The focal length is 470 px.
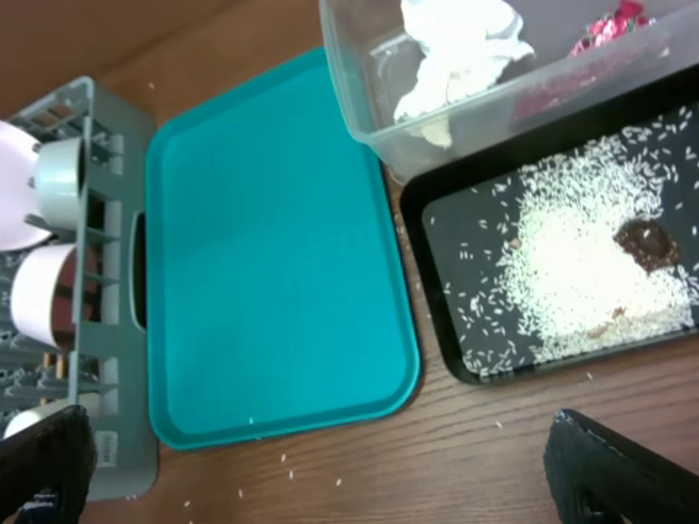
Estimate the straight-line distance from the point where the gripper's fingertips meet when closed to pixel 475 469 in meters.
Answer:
0.33

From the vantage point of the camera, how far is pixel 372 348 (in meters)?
0.44

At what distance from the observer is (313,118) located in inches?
21.15

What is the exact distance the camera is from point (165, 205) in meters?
0.59

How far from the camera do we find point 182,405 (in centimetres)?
49.9

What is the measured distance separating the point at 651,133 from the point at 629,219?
7.6 cm

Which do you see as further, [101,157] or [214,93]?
[214,93]

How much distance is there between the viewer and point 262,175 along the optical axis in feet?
1.78

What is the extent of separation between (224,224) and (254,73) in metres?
0.21

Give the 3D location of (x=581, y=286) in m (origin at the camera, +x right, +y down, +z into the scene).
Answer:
(0.182, 0.019, 0.384)

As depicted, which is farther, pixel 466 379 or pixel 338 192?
pixel 338 192

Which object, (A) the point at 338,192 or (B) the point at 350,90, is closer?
(B) the point at 350,90

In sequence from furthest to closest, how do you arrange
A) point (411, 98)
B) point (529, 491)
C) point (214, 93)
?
point (214, 93) → point (411, 98) → point (529, 491)

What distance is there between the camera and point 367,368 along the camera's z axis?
434mm

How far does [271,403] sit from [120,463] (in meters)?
0.16

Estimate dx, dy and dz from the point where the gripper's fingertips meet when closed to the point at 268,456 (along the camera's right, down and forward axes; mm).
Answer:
(-72, 153, 357)

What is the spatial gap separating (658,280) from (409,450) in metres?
0.23

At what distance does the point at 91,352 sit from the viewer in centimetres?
45.7

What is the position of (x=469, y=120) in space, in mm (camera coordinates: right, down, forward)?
(93, -111, 374)

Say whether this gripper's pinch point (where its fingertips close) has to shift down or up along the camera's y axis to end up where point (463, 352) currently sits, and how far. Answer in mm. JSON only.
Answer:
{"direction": "down", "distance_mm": 42}

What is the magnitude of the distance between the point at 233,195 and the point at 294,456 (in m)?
0.30

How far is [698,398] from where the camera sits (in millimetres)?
342

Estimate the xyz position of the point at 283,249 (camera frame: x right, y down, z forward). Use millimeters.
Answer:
(-72, -13, 505)

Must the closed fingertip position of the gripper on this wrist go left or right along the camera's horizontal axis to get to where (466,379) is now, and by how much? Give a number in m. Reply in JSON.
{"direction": "right", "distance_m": 0.101}

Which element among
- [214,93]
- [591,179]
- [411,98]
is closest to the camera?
[591,179]

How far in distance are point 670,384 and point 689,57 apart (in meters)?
0.24

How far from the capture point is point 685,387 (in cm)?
34.7
